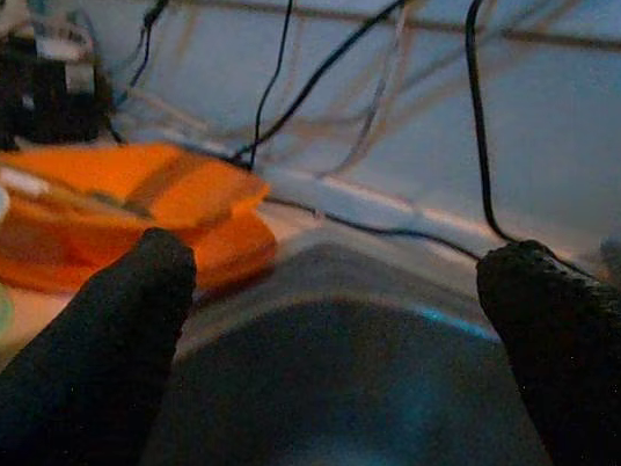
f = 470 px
Query: Verify: the point at [189, 341] has smaller depth from the camera than the point at [137, 203]. Answer in JSON.
Result: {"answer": true}
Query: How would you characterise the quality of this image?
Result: Dim, grainy and somewhat blurred.
Query: Relative to the camera, is the point at [348, 292] farther off than the point at [72, 121]? Answer in JSON.
Result: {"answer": false}
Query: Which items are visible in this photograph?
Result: Visible are two dark gripper fingers, an orange object, a dark glossy surface, several cables, a pale wall and some dark equipment in the corner.
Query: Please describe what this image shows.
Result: Two dark gripper fingers extend over a dark, glossy, basin-like surface, with an orange object to the left and several cables hanging against a pale wall behind.
Query: Let me know the depth of the point at [425, 109]. Measure in mm. Answer in JSON.
Result: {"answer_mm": 399}
Query: Determine whether the point at [294, 14] or the point at [150, 292] is closer to the camera. Answer in JSON.
Result: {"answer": "point at [150, 292]"}
